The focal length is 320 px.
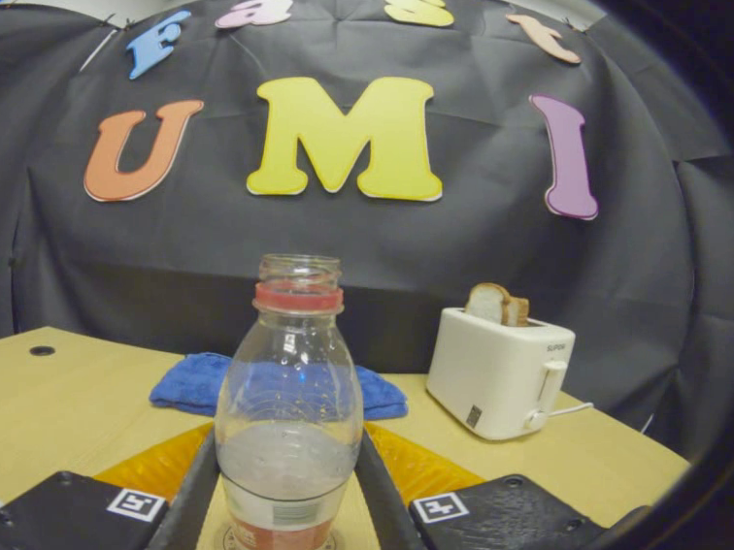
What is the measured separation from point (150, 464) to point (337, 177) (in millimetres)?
564

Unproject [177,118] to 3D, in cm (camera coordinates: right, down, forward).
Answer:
(-42.9, -44.9, 56.6)

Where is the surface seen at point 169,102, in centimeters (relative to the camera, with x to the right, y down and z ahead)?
(-47.2, -53.1, 57.1)

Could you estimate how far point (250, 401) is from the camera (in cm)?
9.5

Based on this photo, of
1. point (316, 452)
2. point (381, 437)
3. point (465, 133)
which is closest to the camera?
point (316, 452)

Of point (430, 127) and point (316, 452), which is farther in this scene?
point (430, 127)

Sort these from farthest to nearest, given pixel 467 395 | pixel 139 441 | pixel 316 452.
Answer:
pixel 467 395 > pixel 139 441 > pixel 316 452

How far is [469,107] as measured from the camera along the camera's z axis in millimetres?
546

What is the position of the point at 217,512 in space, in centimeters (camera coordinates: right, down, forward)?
(-10.2, 21.6, 15.5)

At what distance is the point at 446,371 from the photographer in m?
0.48

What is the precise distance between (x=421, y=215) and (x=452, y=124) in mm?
234

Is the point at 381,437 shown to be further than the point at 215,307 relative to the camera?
No

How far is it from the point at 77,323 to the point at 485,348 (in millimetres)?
933

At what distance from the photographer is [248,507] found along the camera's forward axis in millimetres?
88

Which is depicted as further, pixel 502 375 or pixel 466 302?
pixel 466 302

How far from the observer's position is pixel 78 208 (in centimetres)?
53.6

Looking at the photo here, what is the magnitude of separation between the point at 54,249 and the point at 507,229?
1.12 metres

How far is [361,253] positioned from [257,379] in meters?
0.47

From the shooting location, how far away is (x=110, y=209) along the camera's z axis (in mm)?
543

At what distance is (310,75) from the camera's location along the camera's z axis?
0.56 m

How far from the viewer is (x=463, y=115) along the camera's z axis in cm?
54.6

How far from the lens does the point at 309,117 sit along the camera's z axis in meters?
0.56

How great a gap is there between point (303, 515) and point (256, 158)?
2.081 feet
